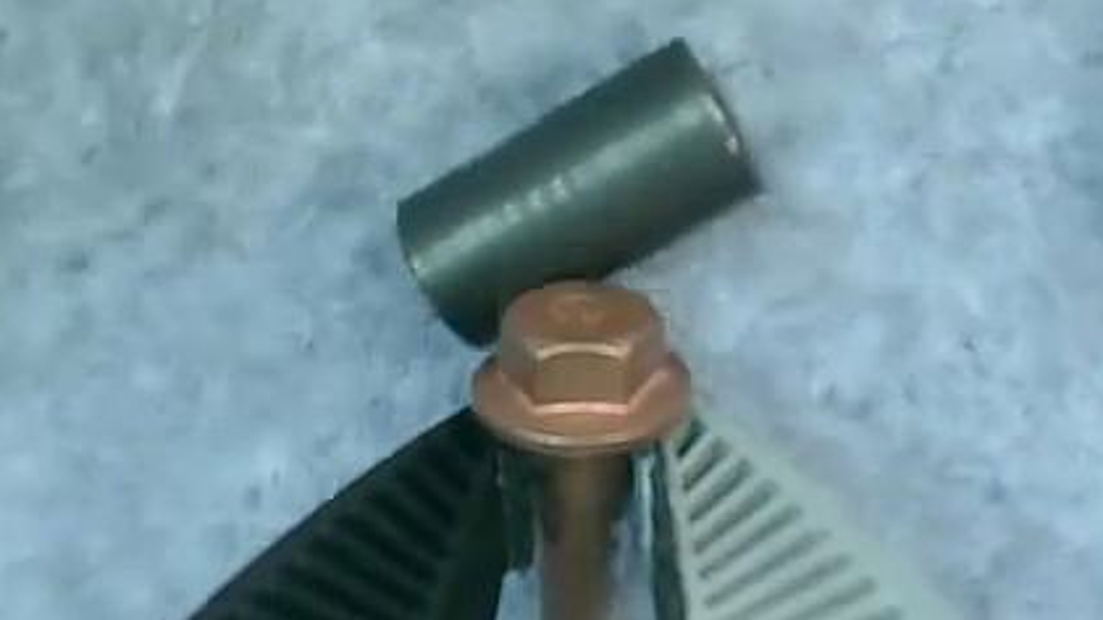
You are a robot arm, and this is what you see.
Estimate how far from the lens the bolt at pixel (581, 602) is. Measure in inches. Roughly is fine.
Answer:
5 inches
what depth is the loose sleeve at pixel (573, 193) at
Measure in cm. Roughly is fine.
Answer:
12 centimeters
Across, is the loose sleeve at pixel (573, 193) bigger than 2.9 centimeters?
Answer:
No
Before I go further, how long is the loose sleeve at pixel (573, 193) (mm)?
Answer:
35 millimeters
